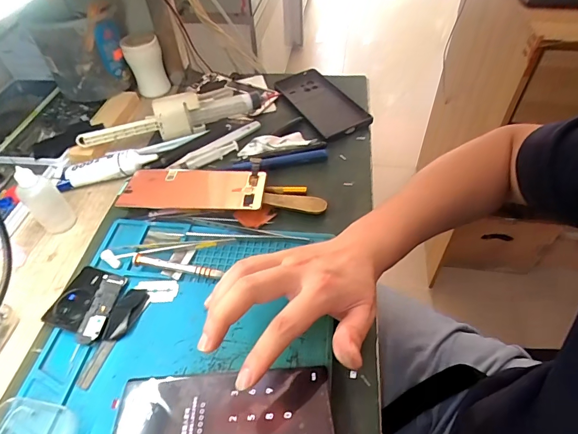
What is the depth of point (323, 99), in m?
0.545
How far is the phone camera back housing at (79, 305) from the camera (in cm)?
35.0
